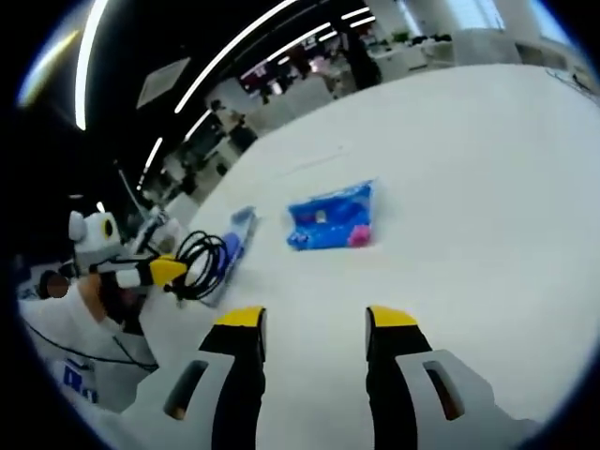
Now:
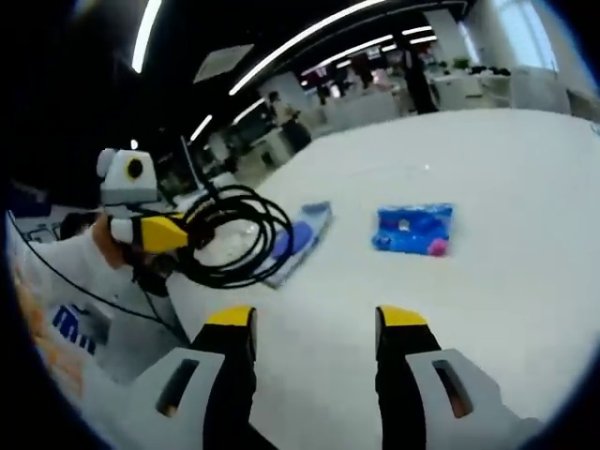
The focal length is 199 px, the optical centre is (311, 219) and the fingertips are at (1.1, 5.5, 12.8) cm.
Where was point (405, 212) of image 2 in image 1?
[319, 202]
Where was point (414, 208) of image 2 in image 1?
[331, 195]
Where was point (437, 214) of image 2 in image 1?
[354, 196]
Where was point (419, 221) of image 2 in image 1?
[337, 209]
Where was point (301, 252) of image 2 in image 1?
[229, 266]
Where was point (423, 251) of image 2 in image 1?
[343, 243]
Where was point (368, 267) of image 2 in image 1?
[293, 270]
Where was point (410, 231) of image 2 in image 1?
[328, 222]
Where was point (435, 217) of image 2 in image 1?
[353, 201]
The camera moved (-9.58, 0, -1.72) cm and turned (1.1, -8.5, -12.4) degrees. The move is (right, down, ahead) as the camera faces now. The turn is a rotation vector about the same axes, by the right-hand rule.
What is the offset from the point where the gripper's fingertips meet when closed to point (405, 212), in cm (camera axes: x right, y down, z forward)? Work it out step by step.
Same point in image 1: (319, 202)
Lens distortion: too large to triangulate
Depth by eye ≈ 29.9 cm
Right of the camera ≈ 15.3 cm
Down from the camera ≈ -1.1 cm
Offset = (right, down, depth) - fingertips = (15.3, -1.1, 29.9) - (1.1, 5.5, 12.8) = (14.2, -6.6, 17.1) cm
Between the fingers? no
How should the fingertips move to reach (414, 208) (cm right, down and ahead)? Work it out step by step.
Same point in image 1: (331, 195)
Lens distortion: too large to triangulate
Depth by eye ≈ 29.5 cm
Right of the camera ≈ 16.9 cm
Down from the camera ≈ -1.7 cm
Offset = (right, down, depth) - fingertips = (16.9, -1.7, 29.5) - (1.1, 5.5, 12.8) = (15.8, -7.2, 16.7) cm
Between the fingers? no
